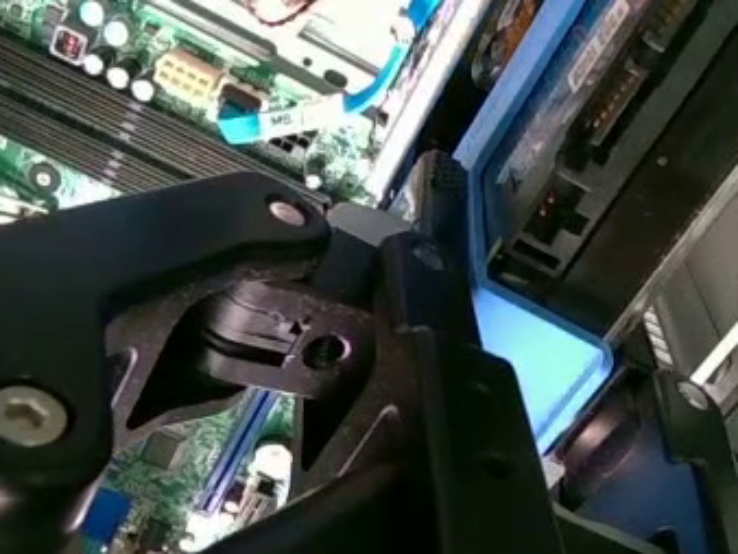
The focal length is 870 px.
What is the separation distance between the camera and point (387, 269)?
0.112 meters

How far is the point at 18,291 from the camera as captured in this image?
0.080 metres

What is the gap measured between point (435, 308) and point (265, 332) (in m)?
0.021

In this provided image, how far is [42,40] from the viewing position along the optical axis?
310 millimetres

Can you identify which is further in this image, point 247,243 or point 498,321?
point 498,321

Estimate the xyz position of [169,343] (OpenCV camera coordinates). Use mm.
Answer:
(-24, 8, 105)

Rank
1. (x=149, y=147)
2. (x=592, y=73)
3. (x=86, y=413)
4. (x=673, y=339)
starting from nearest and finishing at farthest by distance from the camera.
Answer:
(x=86, y=413)
(x=592, y=73)
(x=673, y=339)
(x=149, y=147)

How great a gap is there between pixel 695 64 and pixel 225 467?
1.026 ft

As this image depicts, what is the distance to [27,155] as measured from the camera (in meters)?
0.333

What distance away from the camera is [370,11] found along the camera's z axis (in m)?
0.303

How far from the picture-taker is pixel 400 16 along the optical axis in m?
0.237

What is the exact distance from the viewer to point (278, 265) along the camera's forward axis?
10.4 centimetres

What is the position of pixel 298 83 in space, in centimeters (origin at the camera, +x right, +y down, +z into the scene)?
(-2.5, -6.9, 31.2)

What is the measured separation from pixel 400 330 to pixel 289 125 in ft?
0.571

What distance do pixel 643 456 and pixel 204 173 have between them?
9.30 inches

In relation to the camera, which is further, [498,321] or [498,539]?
[498,321]

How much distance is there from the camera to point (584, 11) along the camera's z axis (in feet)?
0.474
